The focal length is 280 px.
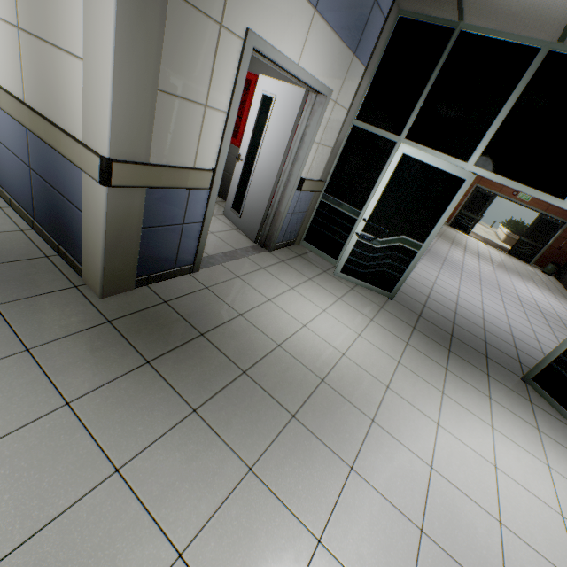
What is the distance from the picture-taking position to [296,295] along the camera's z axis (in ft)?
11.6

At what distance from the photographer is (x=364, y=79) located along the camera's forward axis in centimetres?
374

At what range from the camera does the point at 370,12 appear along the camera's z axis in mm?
3133

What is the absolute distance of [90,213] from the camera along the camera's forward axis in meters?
2.09

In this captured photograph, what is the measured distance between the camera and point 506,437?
2.72m

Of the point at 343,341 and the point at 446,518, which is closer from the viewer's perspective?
the point at 446,518

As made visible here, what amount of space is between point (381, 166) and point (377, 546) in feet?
13.4

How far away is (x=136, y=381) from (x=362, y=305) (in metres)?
2.95

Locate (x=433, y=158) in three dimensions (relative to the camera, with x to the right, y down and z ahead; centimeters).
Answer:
(185, -154, 349)

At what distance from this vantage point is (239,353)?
7.89ft

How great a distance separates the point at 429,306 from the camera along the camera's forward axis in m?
4.75

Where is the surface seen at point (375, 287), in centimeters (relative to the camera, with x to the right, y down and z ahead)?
(142, 6, 439)

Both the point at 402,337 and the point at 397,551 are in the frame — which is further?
the point at 402,337

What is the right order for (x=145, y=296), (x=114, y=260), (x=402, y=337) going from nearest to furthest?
(x=114, y=260) → (x=145, y=296) → (x=402, y=337)

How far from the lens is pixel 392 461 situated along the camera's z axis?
2.06 m

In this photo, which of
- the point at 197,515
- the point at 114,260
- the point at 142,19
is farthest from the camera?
the point at 114,260

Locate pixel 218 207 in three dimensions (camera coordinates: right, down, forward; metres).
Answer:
(-1.18, -1.37, 5.12)

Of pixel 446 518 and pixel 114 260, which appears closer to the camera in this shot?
pixel 446 518

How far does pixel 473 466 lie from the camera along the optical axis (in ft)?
7.49

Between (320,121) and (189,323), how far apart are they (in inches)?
111

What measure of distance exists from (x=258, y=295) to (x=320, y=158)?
7.29 feet

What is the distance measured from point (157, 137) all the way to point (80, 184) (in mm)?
696

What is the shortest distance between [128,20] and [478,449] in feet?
12.8
